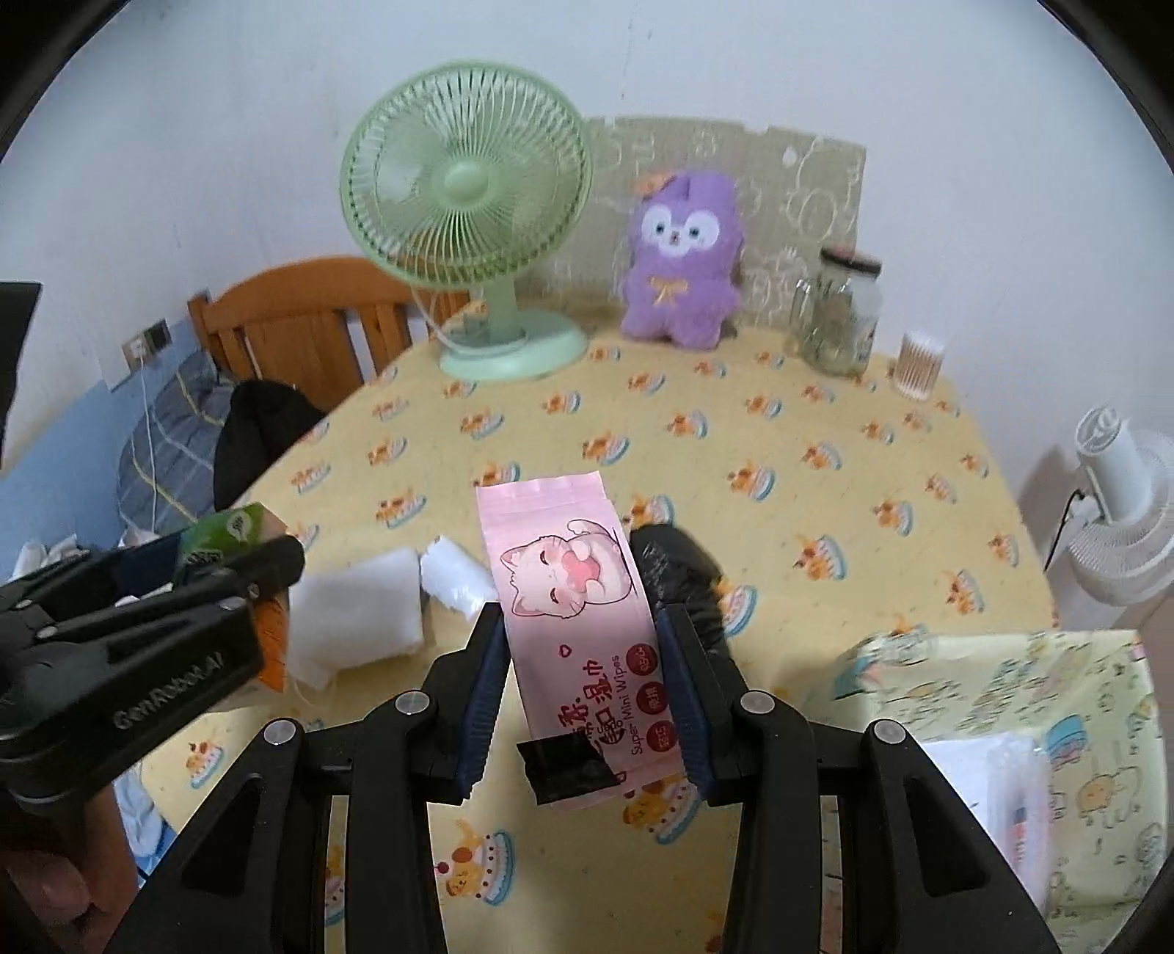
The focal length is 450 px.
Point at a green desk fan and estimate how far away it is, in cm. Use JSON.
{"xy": [467, 170], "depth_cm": 27.0}
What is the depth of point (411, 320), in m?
0.71
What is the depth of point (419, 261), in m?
0.33
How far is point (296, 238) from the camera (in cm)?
64.3
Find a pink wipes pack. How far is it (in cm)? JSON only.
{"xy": [580, 630], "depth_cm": 11.0}
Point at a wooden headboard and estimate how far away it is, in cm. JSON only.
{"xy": [279, 326], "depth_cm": 78.9}
